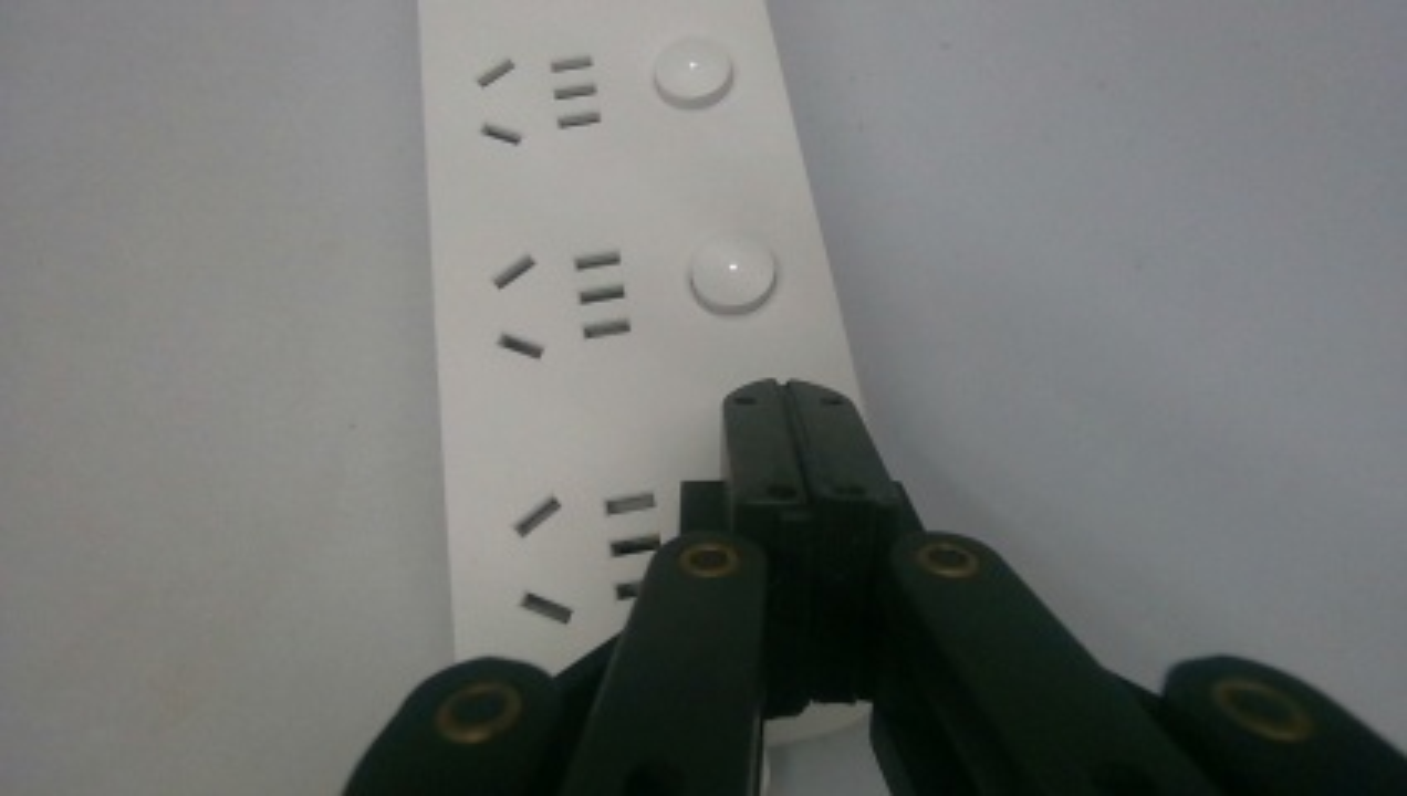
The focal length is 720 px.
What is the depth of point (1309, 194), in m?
0.158
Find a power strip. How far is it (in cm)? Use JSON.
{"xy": [638, 290], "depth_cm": 11.8}
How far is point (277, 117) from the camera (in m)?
0.168
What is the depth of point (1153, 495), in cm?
13.9
